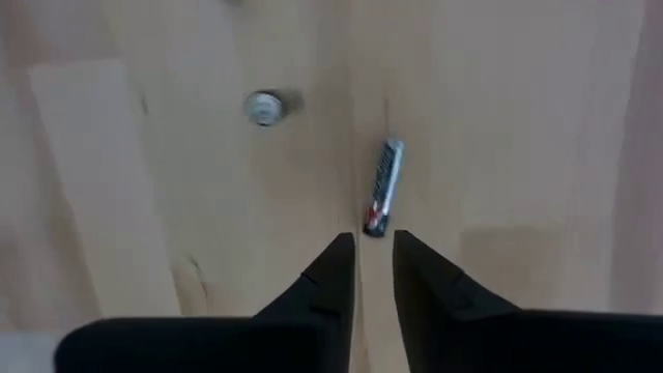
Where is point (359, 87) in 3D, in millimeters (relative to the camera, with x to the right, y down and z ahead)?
(10, -40, 134)

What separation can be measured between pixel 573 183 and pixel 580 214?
0.050ft

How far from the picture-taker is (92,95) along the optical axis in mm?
138

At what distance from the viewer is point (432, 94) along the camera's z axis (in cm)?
13.4

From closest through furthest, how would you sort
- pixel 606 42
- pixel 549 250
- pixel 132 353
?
pixel 132 353 < pixel 606 42 < pixel 549 250

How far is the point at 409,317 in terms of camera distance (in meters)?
0.083

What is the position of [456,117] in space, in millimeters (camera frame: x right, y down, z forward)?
(50, -29, 136)

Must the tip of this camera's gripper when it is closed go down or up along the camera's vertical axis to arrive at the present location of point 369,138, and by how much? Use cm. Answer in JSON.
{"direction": "up", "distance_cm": 4.0}

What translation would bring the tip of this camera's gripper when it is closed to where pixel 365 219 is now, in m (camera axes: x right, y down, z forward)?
(0.003, -0.005, 0.040)

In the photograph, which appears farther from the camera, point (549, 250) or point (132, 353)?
point (549, 250)

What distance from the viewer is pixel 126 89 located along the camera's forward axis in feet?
0.449

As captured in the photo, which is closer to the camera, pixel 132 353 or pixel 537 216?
pixel 132 353

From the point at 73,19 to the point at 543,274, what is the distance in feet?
0.742

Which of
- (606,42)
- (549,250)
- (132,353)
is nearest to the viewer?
(132,353)

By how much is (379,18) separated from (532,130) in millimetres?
76

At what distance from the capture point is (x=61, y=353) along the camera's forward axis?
0.037 metres

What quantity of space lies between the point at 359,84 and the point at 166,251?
116 millimetres

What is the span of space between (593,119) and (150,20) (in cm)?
18.0

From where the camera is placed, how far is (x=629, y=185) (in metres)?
0.142

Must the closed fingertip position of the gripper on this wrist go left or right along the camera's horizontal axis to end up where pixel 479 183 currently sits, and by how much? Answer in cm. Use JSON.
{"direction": "right", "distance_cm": 5.2}

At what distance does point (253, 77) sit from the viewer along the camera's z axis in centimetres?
13.4

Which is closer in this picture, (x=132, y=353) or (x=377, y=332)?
(x=132, y=353)

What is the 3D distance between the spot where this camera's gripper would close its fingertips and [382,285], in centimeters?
5.8

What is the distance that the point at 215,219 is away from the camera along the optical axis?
0.497 ft

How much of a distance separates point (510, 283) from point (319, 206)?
0.315 feet

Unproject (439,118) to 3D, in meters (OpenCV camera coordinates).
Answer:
(0.043, -0.029, 0.137)

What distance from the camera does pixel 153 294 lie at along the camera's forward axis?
164 millimetres
